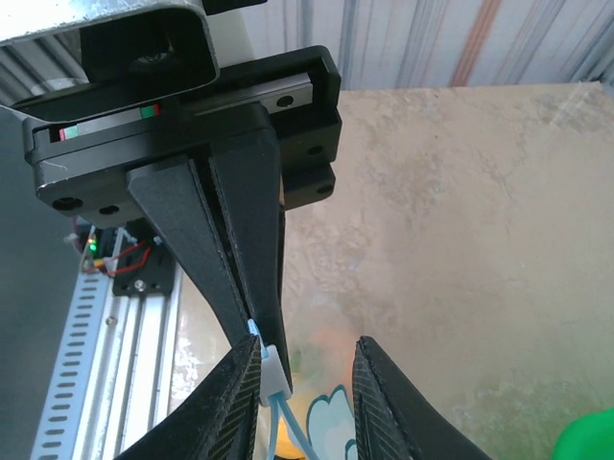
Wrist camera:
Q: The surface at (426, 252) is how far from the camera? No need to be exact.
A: I'd say 49 cm.
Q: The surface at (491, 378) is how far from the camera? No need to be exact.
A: I'd say 41 cm.
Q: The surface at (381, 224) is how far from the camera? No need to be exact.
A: I'd say 51 cm.
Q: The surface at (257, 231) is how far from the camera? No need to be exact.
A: I'd say 12 cm.
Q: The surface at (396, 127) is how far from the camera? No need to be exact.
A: I'd say 60 cm.
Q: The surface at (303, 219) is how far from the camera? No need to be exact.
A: I'd say 51 cm.
